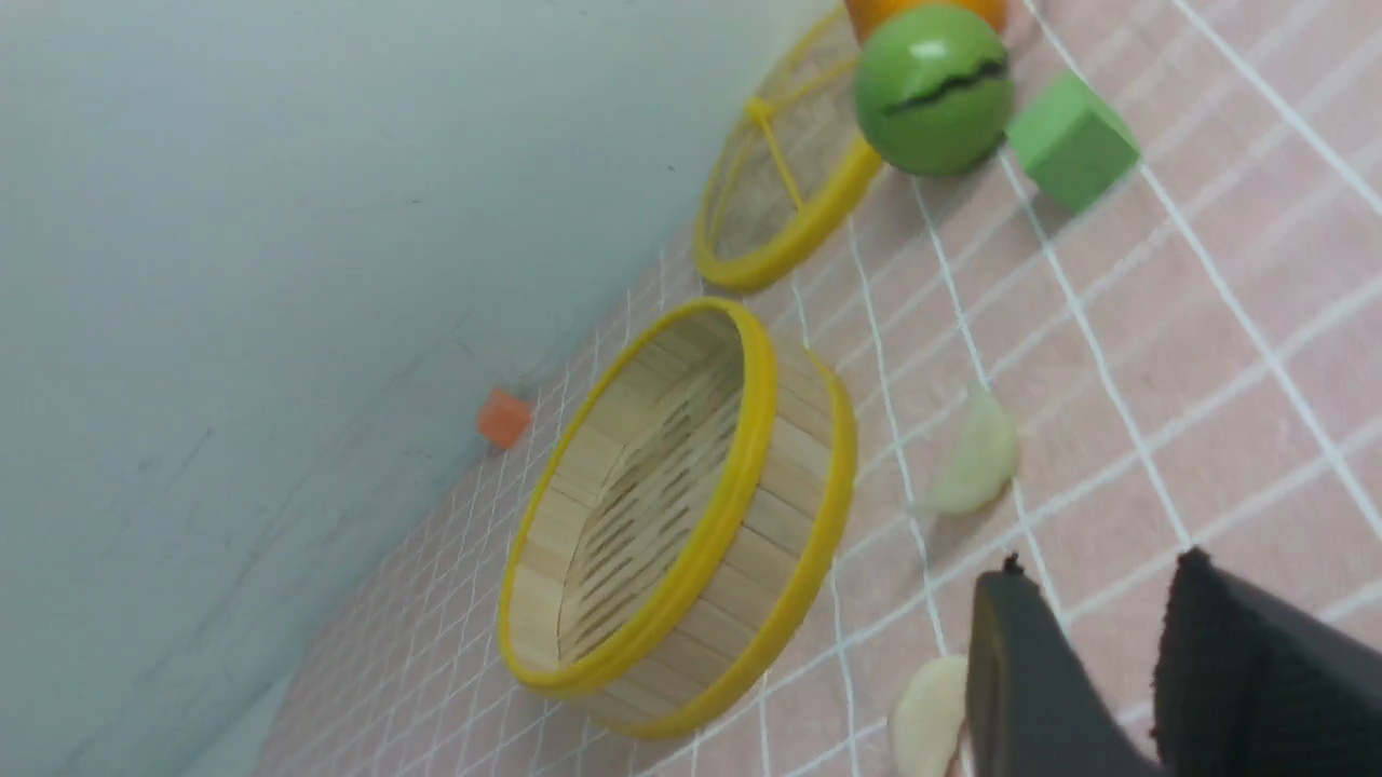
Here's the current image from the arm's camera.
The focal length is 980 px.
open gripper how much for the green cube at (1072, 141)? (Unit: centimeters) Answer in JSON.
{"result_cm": 5}
